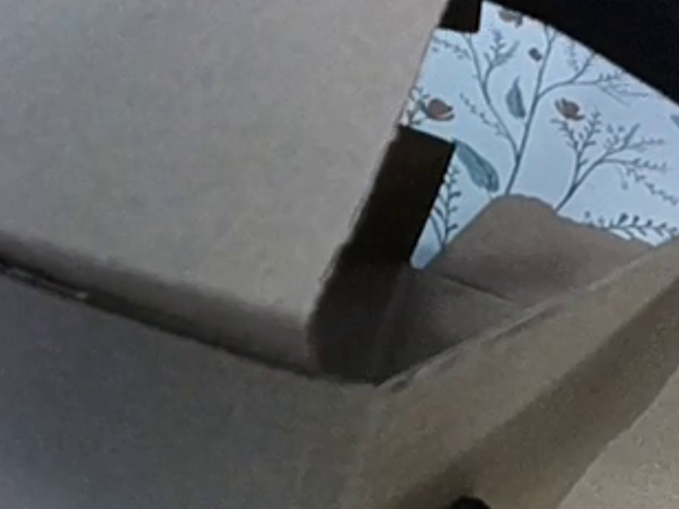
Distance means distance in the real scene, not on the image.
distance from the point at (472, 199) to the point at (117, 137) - 17.3 cm
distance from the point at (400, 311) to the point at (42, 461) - 11.4 cm
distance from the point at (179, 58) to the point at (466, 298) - 13.9 cm
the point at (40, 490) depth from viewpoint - 10.4 cm
